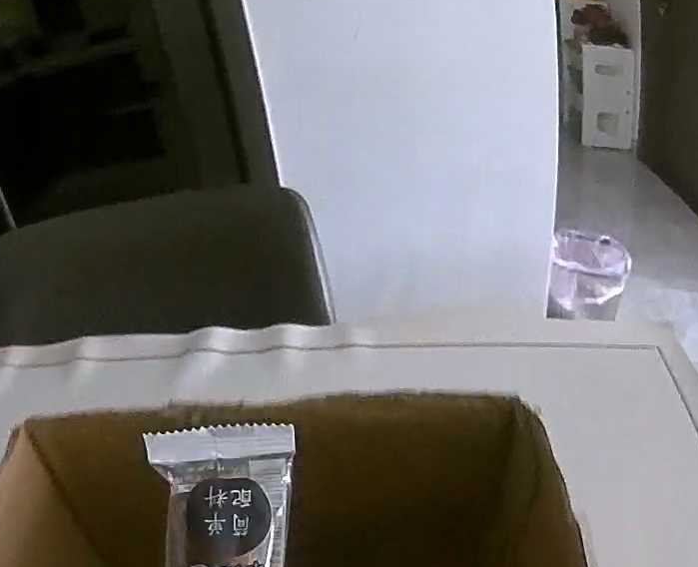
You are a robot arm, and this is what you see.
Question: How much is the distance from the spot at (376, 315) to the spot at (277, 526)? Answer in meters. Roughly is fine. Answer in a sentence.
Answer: The spot at (376, 315) and the spot at (277, 526) are 1.4 m apart.

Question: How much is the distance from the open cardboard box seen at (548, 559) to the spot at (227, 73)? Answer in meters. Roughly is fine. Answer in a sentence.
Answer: The open cardboard box seen at (548, 559) and the spot at (227, 73) are 1.2 m apart.

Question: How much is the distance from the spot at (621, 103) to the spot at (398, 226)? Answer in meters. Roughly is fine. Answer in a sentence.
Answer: The spot at (621, 103) and the spot at (398, 226) are 2.5 m apart.

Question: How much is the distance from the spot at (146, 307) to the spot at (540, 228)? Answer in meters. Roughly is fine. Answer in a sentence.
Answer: The spot at (146, 307) and the spot at (540, 228) are 1.0 m apart.

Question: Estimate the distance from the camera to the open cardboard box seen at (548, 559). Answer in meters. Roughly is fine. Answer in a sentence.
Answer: Judging by eye, the open cardboard box seen at (548, 559) is 0.2 m from the camera.

